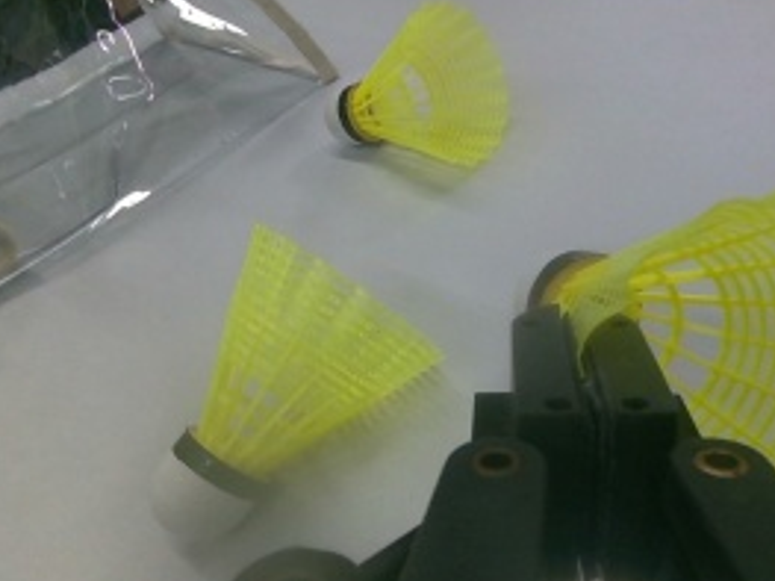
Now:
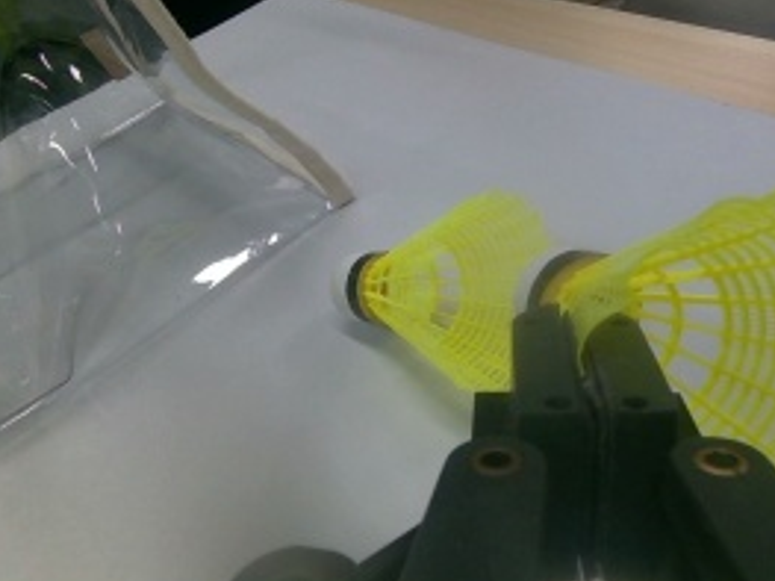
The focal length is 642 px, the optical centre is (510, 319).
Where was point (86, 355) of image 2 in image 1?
[121, 200]
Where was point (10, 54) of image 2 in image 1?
out of view
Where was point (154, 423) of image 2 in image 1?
[185, 231]
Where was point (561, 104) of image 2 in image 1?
out of view
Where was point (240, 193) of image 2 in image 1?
[238, 85]
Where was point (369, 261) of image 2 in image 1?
[353, 86]
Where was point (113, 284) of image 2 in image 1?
[136, 156]
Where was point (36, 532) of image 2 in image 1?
[98, 305]
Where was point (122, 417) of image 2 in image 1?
[157, 232]
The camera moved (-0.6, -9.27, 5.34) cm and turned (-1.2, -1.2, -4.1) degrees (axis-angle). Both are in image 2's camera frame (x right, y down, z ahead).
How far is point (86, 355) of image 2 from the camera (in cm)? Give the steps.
Match in image 1: (121, 200)
Lens distortion: small
With the camera's turn undone = (121, 200) rotated by (1.2, 1.2, 4.1) degrees = (147, 161)
Parallax in y = 161 - 355 = -194 px
Pixels from centre = 161 - 319 = -158 px
Depth = (focal length * move down - pixels from centre * move ahead) / parallax = (642 * (-9.27) - (-158) * 5.34) / (-194) = (-5951.34 - (-843.72)) / (-194) = -5107.62 / (-194) = 26.3 cm
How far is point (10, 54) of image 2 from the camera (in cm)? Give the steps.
Match in image 1: out of view, so can't triangulate
Depth by eye ~ 20.4 cm
